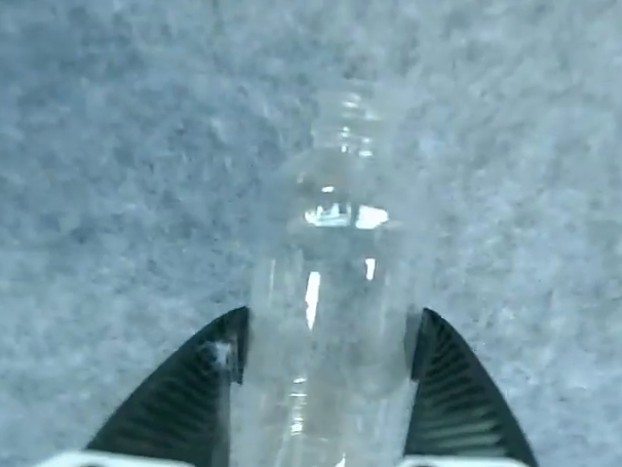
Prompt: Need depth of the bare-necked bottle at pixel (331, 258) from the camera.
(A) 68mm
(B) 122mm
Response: (B)

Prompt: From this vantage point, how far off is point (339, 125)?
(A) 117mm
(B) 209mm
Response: (A)

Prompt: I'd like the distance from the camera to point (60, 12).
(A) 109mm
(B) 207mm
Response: (A)

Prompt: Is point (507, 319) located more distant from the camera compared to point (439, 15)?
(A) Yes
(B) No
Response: (A)

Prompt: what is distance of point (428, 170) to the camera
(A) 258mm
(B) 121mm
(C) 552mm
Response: (B)

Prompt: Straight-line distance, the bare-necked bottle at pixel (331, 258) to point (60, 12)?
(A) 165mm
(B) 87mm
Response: (B)

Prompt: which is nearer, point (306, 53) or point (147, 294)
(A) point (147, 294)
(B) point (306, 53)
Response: (B)

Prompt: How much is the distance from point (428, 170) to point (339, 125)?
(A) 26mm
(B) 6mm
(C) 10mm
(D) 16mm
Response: (A)

